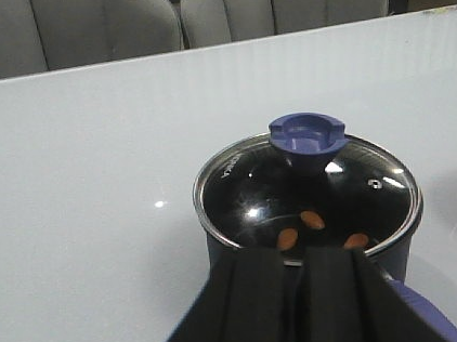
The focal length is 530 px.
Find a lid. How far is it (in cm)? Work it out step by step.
Location: (276, 170)
Edges: (195, 203), (409, 174)
Size in the image = sqrt((409 - 195)^2 + (203 - 174)^2) = 216 px
Actual size ≈ 16.7 cm
Distance = focal length * actual size / size in the image = 530 * 16.7 / 216 = 41.0 cm
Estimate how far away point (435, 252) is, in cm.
47.5
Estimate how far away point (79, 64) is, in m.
1.096
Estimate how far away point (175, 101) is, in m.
0.740
